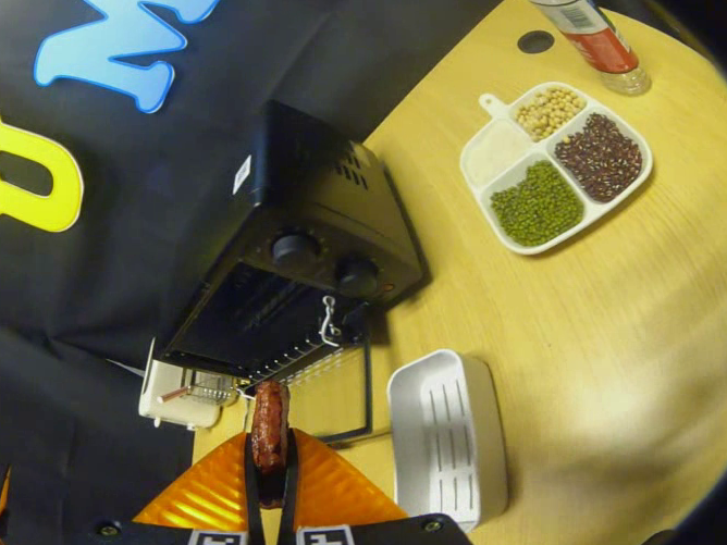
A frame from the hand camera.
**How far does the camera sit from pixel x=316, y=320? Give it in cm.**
35.1

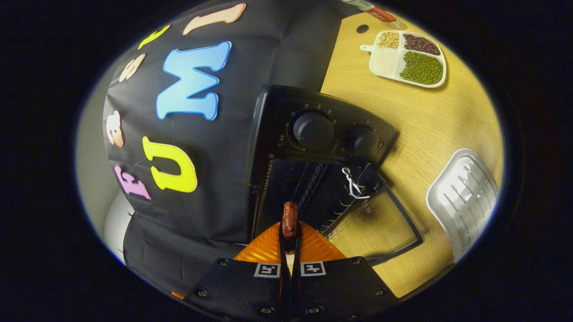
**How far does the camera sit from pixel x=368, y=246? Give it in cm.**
18.0

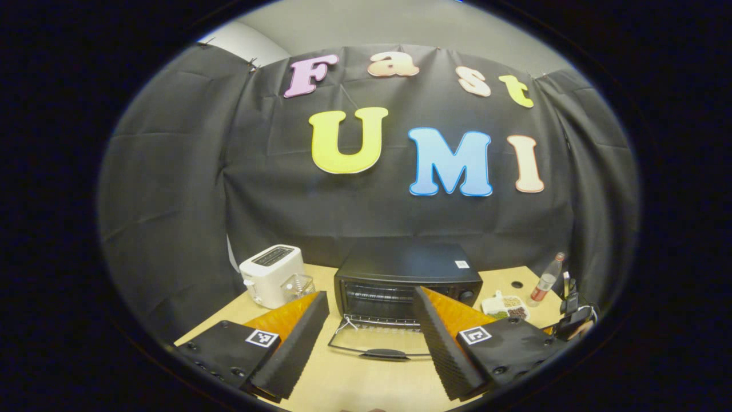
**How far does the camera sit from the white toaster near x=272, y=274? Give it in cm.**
43.9

